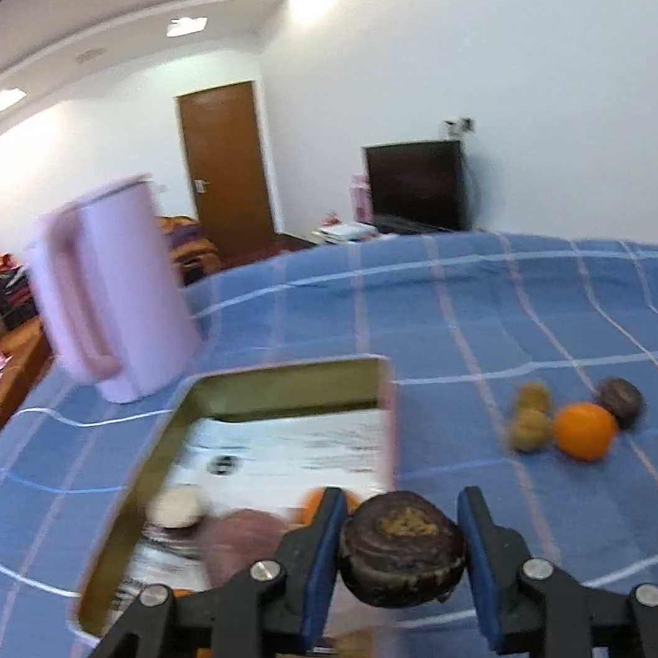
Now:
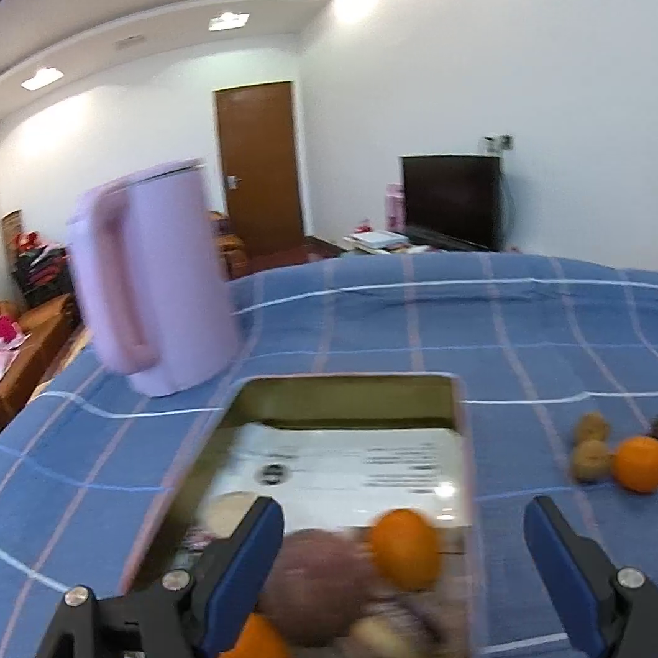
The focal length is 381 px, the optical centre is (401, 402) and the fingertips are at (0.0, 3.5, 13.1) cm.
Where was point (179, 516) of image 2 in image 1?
[136, 510]
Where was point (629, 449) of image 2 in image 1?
[567, 417]
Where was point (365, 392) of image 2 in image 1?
[305, 381]
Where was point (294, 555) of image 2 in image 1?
[224, 532]
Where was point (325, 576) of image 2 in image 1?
[251, 551]
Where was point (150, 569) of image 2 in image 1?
[110, 559]
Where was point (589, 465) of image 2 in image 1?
[528, 435]
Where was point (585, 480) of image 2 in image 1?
[525, 451]
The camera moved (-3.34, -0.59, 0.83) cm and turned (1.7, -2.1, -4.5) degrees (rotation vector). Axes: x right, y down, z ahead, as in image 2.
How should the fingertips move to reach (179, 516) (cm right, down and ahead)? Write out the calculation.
Same point in image 1: (136, 510)
Lens distortion: too large to triangulate
Estimated depth ~ 16.8 cm
Right of the camera ~ -11.6 cm
Down from the camera ~ 6.0 cm
Offset = (right, down, depth) - fingertips = (-11.6, 6.0, 16.8) - (0.0, 3.5, 13.1) = (-11.6, 2.5, 3.7) cm
Between the fingers? no
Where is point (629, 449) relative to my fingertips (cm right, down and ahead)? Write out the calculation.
Same point in image 1: (567, 417)
Lens distortion: too large to triangulate
Estimated depth ~ 20.4 cm
Right of the camera ~ 14.1 cm
Down from the camera ~ 2.9 cm
Offset = (right, down, depth) - fingertips = (14.1, 2.9, 20.4) - (0.0, 3.5, 13.1) = (14.1, -0.6, 7.3) cm
Between the fingers? no
